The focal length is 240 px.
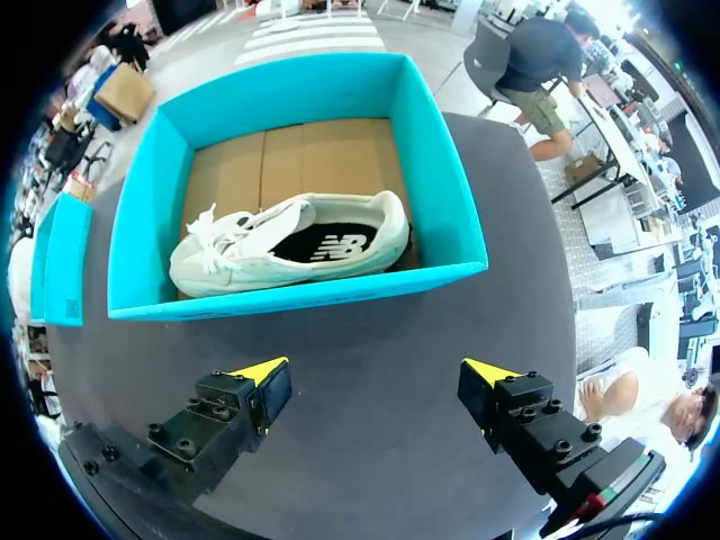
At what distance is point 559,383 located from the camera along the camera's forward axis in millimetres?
313

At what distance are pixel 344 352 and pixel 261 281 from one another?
5.41 inches

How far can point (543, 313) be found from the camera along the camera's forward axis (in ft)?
1.072

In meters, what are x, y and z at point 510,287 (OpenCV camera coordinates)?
(0.207, 0.016, 0.324)

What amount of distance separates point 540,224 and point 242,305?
0.466 metres

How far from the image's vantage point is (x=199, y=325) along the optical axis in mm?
259

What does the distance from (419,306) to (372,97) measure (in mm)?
317

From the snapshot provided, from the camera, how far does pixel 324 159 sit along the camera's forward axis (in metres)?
0.312

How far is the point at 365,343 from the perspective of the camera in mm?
285

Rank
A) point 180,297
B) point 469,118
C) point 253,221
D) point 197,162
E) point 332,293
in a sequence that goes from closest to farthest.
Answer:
point 332,293 < point 253,221 < point 180,297 < point 197,162 < point 469,118

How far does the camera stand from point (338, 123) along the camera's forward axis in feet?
1.062

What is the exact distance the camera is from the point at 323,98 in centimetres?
27.2

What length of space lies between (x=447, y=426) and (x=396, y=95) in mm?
489

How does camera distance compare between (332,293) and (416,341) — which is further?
(416,341)

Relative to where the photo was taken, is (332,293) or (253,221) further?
(253,221)

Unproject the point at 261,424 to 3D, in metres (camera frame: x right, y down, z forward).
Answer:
(-0.044, 0.057, 0.071)

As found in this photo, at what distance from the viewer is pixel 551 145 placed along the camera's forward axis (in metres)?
0.899

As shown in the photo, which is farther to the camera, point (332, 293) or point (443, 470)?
point (443, 470)

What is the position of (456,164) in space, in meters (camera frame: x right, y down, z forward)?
(0.071, -0.099, 0.184)

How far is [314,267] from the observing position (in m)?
0.192

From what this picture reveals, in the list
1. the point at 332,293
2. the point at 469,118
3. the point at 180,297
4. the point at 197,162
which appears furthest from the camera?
the point at 469,118

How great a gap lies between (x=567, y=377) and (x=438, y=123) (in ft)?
1.585

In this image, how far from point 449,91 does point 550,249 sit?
179.2cm
